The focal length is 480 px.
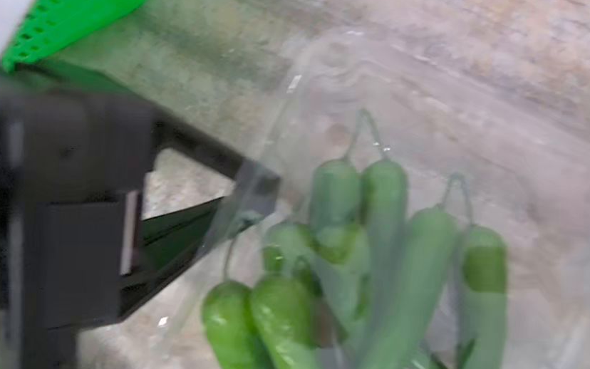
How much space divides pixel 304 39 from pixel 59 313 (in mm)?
196

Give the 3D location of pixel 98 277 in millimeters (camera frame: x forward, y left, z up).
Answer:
(105, 44, -20)

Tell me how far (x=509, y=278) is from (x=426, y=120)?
0.08m

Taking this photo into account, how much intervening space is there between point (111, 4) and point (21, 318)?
0.21 meters

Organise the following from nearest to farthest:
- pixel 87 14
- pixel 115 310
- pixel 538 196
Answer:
pixel 115 310
pixel 538 196
pixel 87 14

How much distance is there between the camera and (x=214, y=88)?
0.27m

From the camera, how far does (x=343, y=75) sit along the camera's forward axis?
0.26 metres

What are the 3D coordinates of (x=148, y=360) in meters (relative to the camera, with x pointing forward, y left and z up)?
(0.235, 0.075, -0.084)

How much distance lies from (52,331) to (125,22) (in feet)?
0.72

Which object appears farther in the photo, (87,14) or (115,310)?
(87,14)

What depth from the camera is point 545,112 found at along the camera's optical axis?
0.764ft

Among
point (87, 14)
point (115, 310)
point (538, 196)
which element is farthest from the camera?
point (87, 14)

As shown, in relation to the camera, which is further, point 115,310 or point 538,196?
point 538,196

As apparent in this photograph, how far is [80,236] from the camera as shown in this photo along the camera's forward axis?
0.10 m

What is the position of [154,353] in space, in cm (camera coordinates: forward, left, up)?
(23.5, 7.2, -8.1)

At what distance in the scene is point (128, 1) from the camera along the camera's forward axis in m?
0.28

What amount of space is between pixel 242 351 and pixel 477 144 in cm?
14.6

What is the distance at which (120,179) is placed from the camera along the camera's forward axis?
0.11 metres

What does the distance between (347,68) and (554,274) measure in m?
0.14

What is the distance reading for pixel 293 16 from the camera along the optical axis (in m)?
0.27

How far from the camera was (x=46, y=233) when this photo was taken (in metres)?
0.10

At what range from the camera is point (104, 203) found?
0.10m
